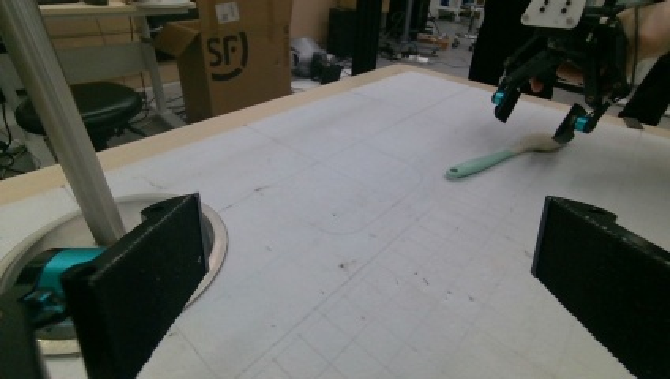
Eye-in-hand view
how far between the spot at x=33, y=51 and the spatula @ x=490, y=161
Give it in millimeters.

397

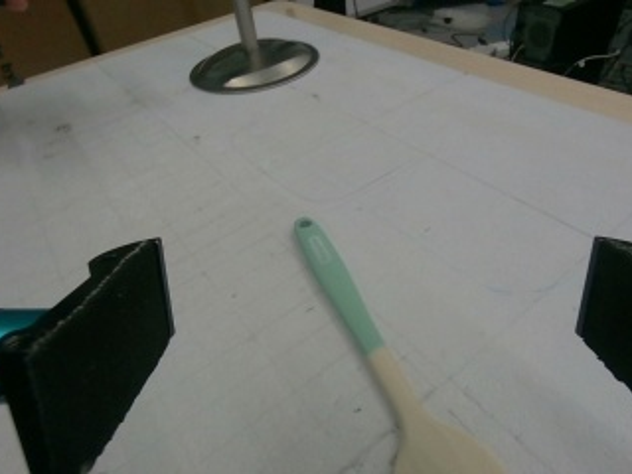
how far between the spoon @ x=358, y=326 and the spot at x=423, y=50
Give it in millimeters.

362

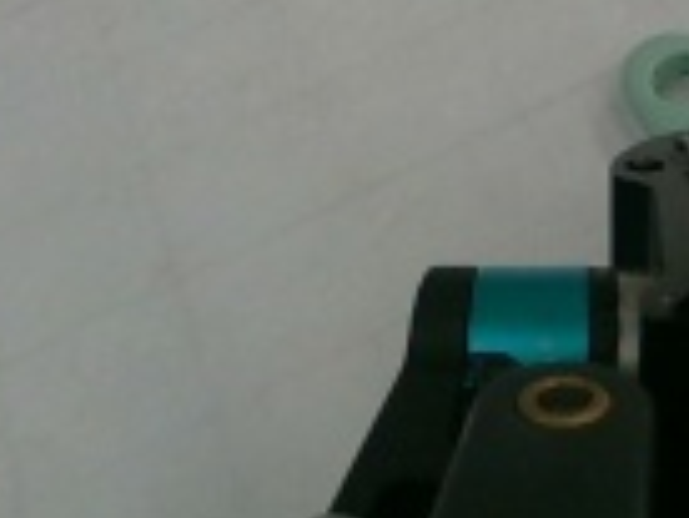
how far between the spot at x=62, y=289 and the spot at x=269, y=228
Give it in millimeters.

27

